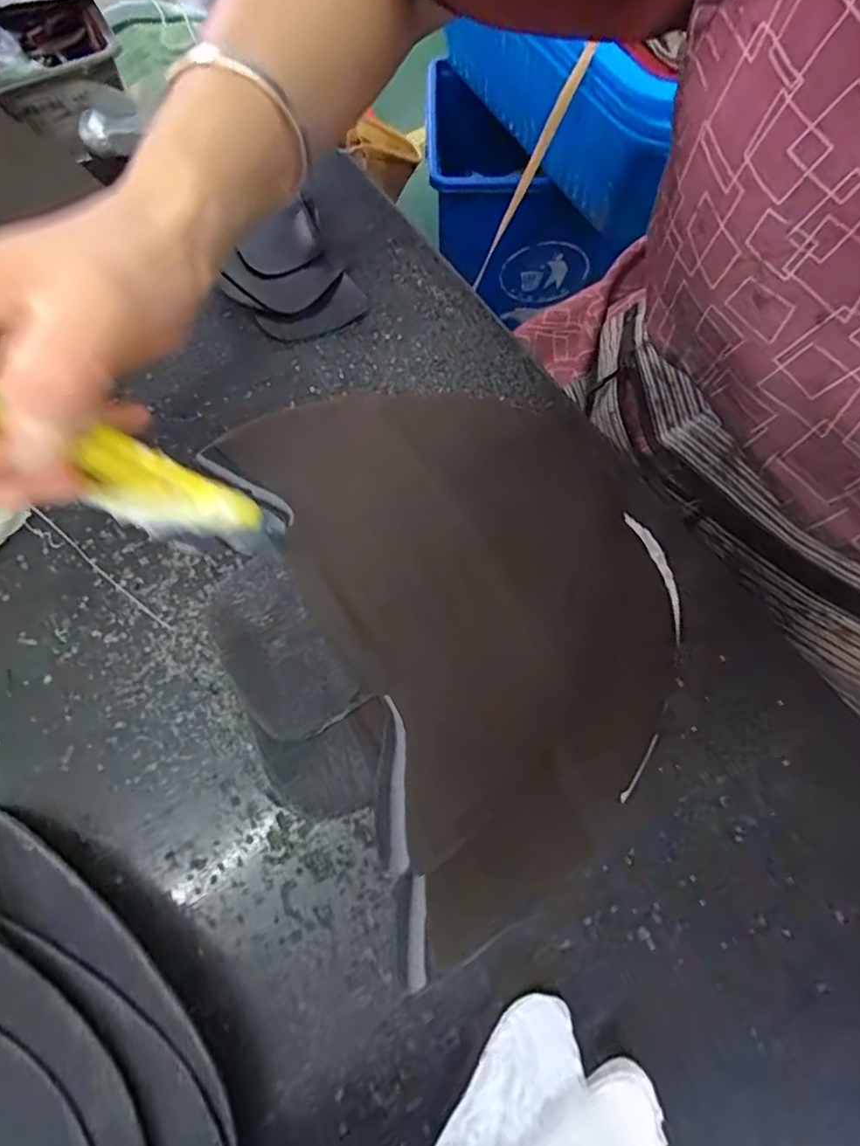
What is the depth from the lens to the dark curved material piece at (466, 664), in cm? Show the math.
Opposite edges: (277, 412), (485, 946)
True span across the view ≈ 24.7 cm
Apparent span = √((485 - 277)² + (946 - 412)²) = 573 px
Focal length ≈ 590 px
Distance = focal length × true span / apparent span = 590 × 24.7 / 573 = 25.4 cm
